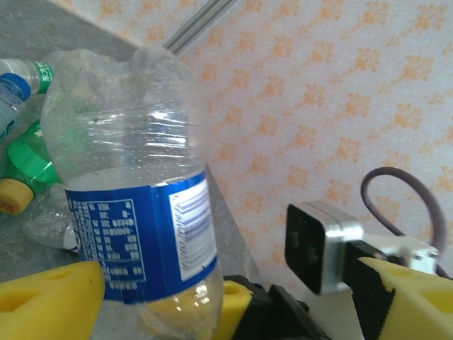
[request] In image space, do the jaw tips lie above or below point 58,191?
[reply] In the camera image, the jaw tips are below point 58,191.
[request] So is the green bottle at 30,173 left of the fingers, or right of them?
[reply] Going by the photo, left.
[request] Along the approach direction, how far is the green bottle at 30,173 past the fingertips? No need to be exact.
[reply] Roughly 6 inches ahead of the tips.
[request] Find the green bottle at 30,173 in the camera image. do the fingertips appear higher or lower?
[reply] In the camera image, the fingertips appear lower than the green bottle at 30,173.
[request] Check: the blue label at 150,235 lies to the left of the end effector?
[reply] Yep.
